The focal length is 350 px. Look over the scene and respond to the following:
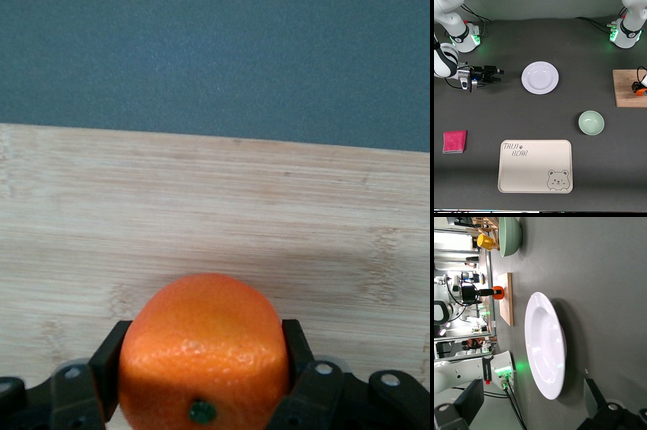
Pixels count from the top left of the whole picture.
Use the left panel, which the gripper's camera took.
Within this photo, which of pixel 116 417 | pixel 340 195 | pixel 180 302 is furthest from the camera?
pixel 116 417

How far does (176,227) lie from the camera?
6.47 inches

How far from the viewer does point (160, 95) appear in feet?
0.556

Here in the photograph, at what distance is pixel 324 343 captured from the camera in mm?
165

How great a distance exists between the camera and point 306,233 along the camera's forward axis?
0.523 feet

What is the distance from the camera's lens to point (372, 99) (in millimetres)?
162

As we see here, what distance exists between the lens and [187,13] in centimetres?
16.4

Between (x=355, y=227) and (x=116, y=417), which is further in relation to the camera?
(x=116, y=417)

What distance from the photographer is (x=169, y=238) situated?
0.165 metres

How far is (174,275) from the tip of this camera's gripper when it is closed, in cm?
3.9

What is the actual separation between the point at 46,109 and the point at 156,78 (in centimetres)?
5.7

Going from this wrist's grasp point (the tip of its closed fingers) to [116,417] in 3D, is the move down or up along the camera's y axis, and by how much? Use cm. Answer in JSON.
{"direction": "down", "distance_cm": 4.1}

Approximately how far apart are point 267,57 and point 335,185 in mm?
69

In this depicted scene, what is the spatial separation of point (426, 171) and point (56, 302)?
18.7 cm

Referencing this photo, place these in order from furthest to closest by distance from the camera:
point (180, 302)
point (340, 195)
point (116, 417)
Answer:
point (116, 417) > point (340, 195) > point (180, 302)

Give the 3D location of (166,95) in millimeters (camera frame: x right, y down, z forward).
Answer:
(-23, -58, 169)

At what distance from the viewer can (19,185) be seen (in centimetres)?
16.9

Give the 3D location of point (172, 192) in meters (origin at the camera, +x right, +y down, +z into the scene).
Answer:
(-0.020, -0.011, 0.163)

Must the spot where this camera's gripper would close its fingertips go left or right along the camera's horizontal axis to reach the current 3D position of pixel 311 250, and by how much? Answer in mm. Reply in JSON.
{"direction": "right", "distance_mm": 48}

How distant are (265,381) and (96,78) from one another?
0.504ft

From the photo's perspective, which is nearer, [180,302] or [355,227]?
[180,302]

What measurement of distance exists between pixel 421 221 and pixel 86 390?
0.494 feet

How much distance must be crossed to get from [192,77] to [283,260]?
3.82 inches

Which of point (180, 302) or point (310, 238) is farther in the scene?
point (310, 238)

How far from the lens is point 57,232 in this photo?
17.0 cm

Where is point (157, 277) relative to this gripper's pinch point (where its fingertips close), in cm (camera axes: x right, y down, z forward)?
(-2.5, -3.4, 0.4)

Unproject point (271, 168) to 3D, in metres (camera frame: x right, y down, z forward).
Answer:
(0.026, -0.021, 0.158)
